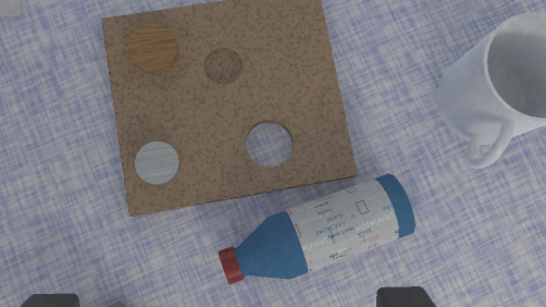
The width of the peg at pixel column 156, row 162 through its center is 3.8 cm.
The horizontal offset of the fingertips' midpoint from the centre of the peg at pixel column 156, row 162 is 11.4 cm.
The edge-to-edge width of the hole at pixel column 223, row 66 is 3.6 cm.
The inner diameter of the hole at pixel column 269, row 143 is 4.4 cm.
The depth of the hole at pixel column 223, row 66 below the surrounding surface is 0.7 cm.
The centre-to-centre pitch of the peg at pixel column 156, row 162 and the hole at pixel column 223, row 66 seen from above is 10.9 cm.
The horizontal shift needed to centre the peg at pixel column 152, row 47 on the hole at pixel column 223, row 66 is 6.5 cm.
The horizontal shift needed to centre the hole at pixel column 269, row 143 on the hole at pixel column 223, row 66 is 8.5 cm.
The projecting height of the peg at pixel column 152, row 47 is 1.1 cm.
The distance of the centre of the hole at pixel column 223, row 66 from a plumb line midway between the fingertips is 17.8 cm.
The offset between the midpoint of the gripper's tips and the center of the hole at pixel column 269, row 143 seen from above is 10.6 cm.
